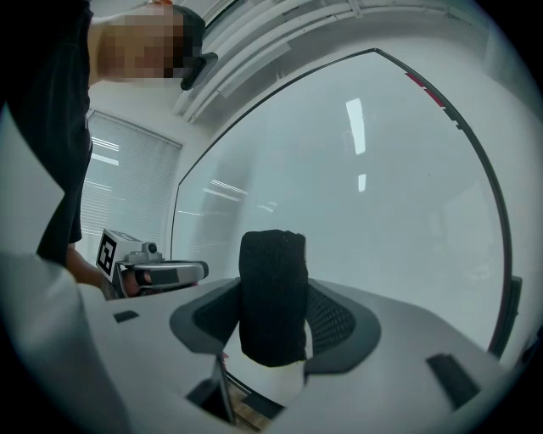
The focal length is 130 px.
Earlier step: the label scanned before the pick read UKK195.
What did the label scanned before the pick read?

UKK195

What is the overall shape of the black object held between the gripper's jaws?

Roughly rectangular block

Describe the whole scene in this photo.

A fisheye view shows a gripper holding a dark, block-like object in front of a large, blank whiteboard. On the left, a person in dark clothing with a pixelated face stands near another handheld device bearing a black-and-white square marker. A window with blinds is behind them.

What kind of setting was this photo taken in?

It was taken indoors, in a bright room with a whiteboard and a window with blinds.

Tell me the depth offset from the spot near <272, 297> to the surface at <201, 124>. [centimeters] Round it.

132 centimetres

